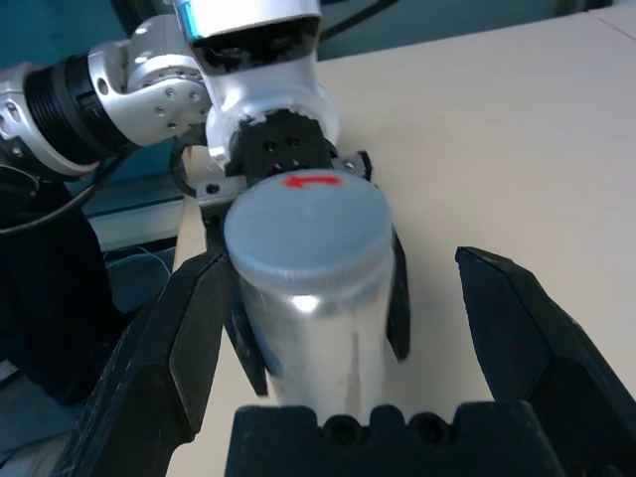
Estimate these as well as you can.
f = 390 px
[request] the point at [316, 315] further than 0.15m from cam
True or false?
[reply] False
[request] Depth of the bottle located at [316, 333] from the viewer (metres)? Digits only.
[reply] 0.127
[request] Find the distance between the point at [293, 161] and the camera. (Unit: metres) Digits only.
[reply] 0.171
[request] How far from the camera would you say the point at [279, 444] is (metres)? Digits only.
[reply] 0.058
